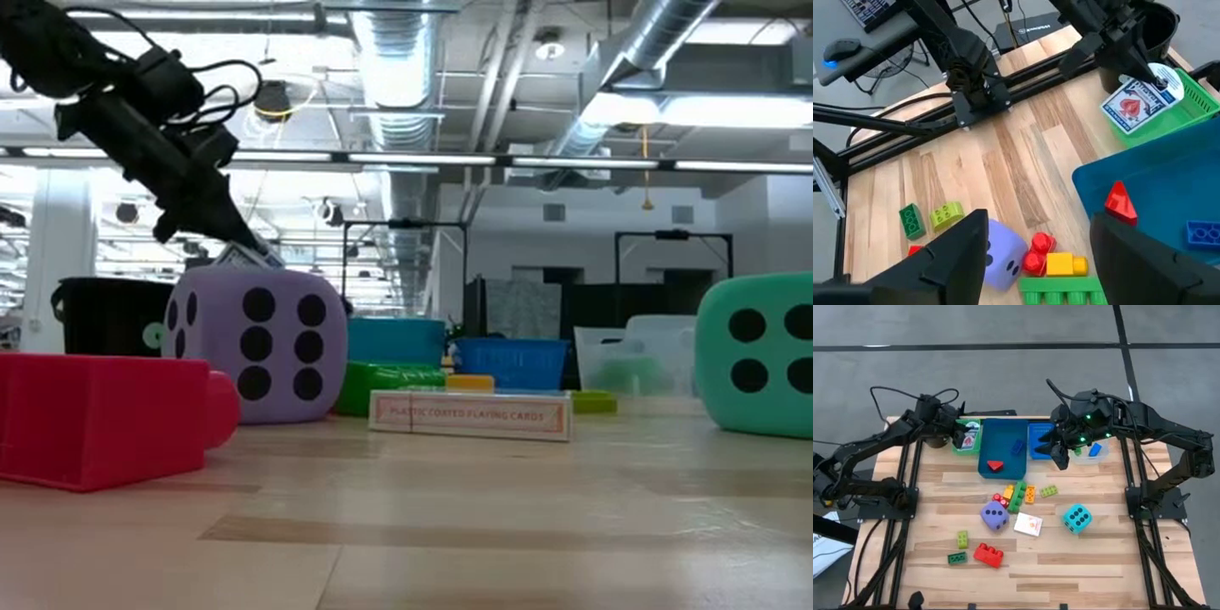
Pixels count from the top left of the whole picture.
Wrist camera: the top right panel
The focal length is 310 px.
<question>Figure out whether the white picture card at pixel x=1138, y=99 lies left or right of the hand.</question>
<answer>The white picture card at pixel x=1138, y=99? right.</answer>
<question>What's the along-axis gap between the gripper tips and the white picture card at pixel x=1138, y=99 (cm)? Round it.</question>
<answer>That'd be 38 cm.</answer>
